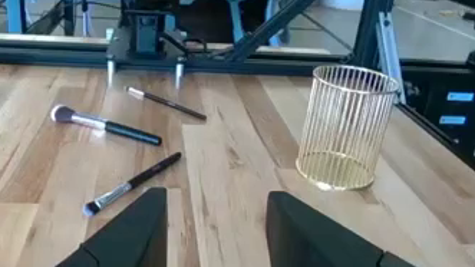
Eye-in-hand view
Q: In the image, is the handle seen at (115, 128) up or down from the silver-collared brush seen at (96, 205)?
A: up
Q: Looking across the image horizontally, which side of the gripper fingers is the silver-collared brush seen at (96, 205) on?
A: left
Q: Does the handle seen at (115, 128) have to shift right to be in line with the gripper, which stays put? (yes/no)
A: Yes.
